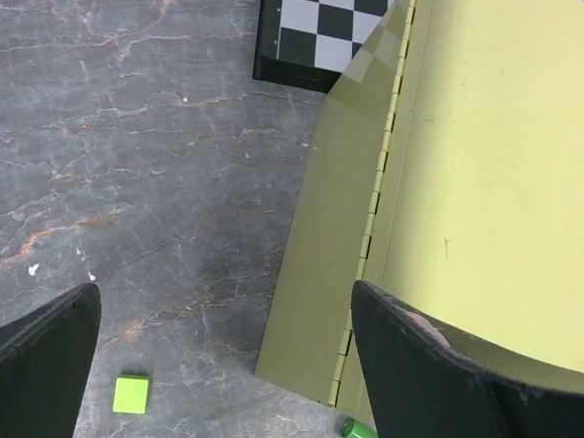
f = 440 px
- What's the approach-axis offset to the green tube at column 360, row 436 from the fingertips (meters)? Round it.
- ~0.02 m
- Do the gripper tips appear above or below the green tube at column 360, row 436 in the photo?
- above
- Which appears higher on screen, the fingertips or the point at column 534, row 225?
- the point at column 534, row 225
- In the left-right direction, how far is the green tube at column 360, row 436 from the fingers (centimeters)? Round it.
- 11 cm right
